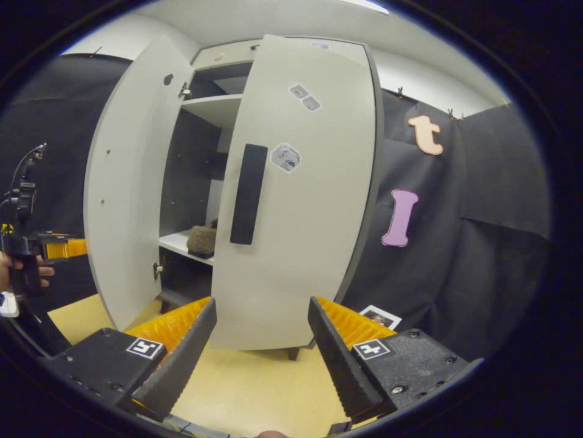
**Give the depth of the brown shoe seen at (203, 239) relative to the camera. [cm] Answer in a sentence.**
The distance from the camera to the brown shoe seen at (203, 239) is 42.5 centimetres.

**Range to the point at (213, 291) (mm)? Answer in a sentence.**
In this image, the depth of the point at (213, 291) is roughly 308 millimetres.

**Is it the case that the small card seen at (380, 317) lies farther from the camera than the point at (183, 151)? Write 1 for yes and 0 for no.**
1

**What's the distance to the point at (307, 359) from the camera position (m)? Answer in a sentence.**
The point at (307, 359) sits 0.438 metres from the camera.

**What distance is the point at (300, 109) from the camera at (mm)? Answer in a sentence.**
The z-distance from the camera to the point at (300, 109) is 277 millimetres.

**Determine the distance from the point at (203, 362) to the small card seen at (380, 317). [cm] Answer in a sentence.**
Between the point at (203, 362) and the small card seen at (380, 317), the distance is 74.2 centimetres.

